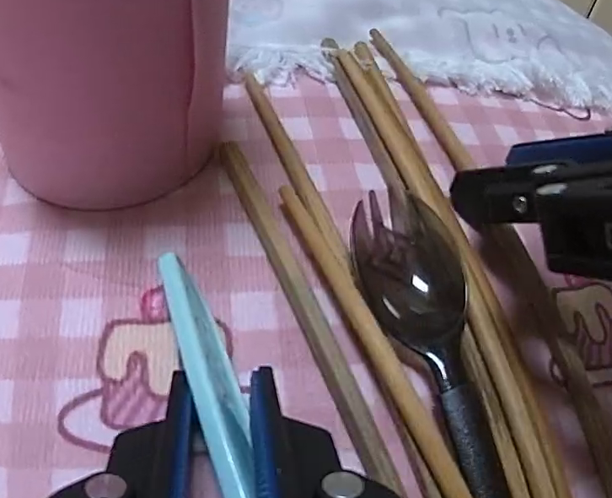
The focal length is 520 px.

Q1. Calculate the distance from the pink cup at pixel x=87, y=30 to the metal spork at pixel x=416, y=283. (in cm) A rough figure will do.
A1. 11 cm

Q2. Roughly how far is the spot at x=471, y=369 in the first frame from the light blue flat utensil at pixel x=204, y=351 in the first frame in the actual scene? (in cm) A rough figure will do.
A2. 8 cm

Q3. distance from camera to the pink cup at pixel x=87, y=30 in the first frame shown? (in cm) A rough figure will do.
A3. 10 cm

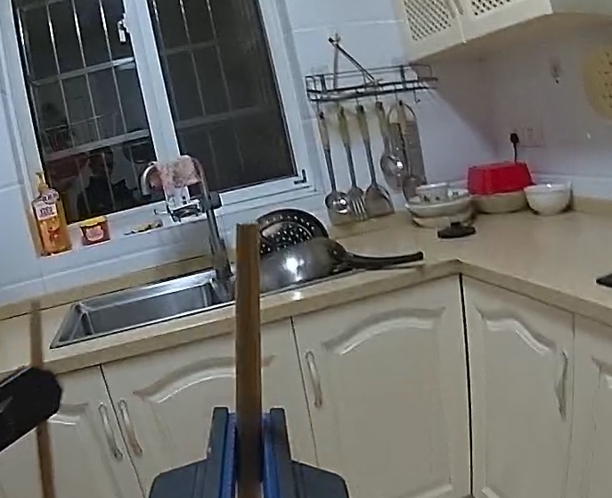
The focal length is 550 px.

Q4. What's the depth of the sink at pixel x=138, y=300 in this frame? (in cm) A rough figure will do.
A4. 146 cm

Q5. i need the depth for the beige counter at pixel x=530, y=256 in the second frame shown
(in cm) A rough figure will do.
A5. 119 cm

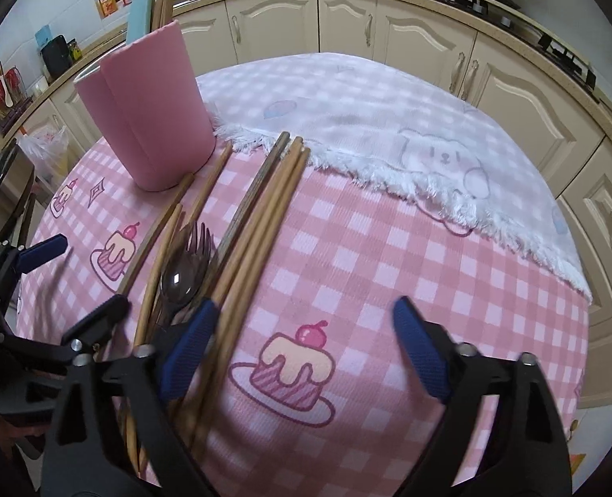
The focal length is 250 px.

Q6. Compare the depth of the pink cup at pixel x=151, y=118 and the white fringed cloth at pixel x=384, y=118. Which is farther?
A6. the white fringed cloth

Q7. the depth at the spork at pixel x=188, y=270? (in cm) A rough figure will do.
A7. 13 cm

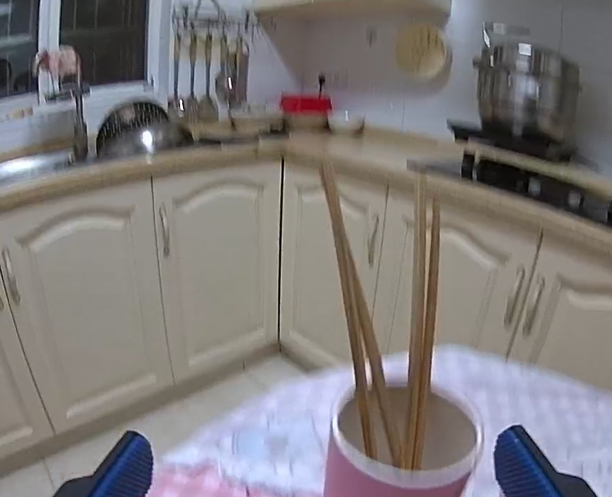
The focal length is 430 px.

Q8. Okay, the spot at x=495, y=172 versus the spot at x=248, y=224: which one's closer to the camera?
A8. the spot at x=495, y=172

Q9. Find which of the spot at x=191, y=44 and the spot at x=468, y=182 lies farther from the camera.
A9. the spot at x=191, y=44

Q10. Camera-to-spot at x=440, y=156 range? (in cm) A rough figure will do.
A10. 130 cm

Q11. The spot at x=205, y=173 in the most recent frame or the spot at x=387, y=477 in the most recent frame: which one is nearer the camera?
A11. the spot at x=387, y=477 in the most recent frame

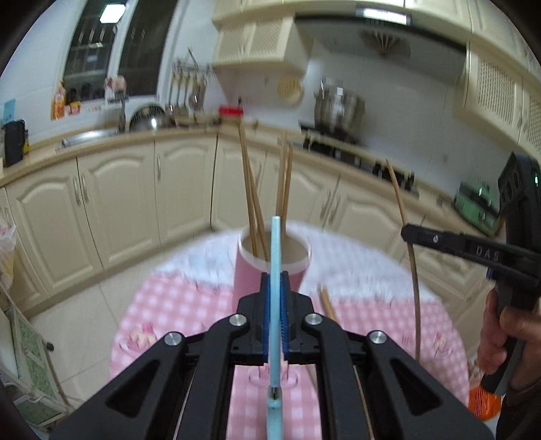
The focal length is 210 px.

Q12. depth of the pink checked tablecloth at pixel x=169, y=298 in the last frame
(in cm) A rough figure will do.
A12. 25 cm

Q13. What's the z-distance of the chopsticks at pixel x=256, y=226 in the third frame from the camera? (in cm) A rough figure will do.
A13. 14 cm

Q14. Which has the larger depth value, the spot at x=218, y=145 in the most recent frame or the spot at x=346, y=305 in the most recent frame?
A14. the spot at x=218, y=145 in the most recent frame

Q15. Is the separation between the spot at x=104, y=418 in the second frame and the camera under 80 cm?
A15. nope

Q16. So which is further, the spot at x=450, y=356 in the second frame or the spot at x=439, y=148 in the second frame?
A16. the spot at x=439, y=148 in the second frame

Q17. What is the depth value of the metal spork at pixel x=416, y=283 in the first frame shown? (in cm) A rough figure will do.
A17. 15 cm

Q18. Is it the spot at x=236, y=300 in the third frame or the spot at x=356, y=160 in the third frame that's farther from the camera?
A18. the spot at x=356, y=160 in the third frame

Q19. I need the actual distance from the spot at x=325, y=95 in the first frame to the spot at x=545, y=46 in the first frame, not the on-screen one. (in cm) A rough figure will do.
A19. 16 cm

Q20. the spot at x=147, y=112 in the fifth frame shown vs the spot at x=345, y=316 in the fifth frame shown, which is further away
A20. the spot at x=147, y=112 in the fifth frame shown

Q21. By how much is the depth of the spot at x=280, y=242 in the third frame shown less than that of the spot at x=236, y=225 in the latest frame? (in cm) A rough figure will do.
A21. 123 cm

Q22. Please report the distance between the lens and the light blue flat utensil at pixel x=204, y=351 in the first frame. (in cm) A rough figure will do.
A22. 12 cm

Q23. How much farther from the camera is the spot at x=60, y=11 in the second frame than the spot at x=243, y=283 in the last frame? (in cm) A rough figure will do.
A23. 134 cm

